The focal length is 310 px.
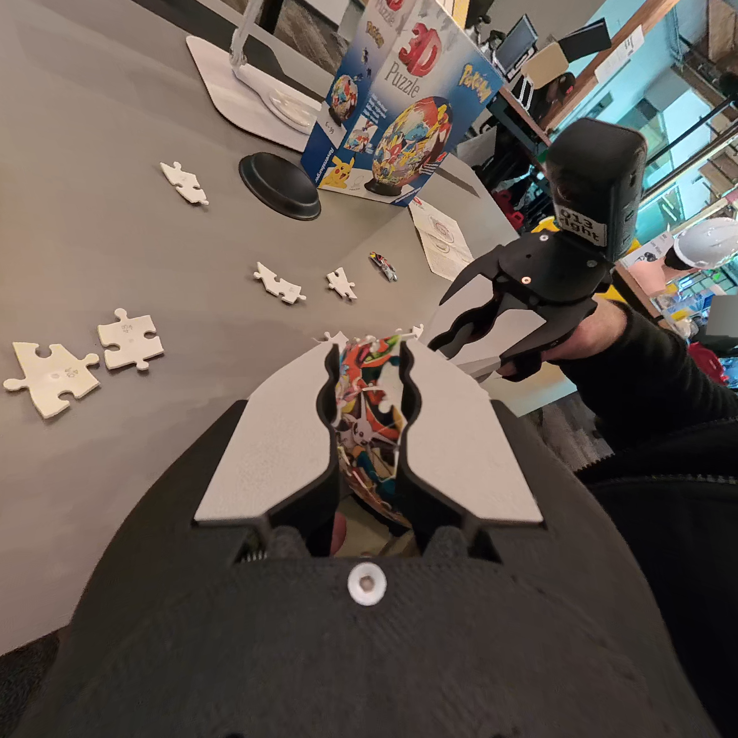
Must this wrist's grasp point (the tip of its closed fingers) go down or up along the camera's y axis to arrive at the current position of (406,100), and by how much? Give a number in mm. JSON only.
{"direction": "up", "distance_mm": 281}

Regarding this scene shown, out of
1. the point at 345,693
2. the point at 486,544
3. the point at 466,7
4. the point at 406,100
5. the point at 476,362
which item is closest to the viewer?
the point at 345,693

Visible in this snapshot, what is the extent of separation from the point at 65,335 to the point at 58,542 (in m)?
0.100

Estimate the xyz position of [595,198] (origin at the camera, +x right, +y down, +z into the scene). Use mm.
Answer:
(126, -95, 172)

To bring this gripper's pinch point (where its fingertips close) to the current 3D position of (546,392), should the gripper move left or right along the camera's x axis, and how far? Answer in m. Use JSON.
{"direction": "right", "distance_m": 0.271}

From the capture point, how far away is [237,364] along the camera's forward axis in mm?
209

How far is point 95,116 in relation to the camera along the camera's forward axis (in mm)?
241

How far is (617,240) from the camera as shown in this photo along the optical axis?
205 mm

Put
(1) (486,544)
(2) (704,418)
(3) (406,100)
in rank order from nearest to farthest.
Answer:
1. (1) (486,544)
2. (2) (704,418)
3. (3) (406,100)

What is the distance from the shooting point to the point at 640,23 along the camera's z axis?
3075mm

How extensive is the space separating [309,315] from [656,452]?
0.286 m

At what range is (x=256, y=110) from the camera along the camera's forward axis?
37.9cm

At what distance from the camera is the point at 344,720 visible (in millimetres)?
37

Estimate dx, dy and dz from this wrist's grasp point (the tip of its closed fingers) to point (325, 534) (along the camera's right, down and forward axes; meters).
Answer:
(-0.025, 0.105, 0.034)

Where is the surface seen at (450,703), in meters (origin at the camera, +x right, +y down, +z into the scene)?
(0.010, 0.041, 0.038)

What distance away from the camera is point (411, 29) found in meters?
0.275

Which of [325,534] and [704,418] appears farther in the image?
[704,418]

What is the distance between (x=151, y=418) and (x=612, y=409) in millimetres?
389

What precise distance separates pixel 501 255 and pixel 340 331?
0.146 m

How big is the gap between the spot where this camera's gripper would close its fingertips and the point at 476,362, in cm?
10.3

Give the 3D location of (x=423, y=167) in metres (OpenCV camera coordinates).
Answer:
(0.078, -0.290, 0.445)

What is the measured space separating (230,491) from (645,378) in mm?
345

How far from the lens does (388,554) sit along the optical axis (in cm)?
20.8

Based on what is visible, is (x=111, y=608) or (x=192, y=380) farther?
(x=192, y=380)

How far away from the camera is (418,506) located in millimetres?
70

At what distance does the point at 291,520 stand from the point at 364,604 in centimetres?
2.5

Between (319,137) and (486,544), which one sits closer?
(486,544)
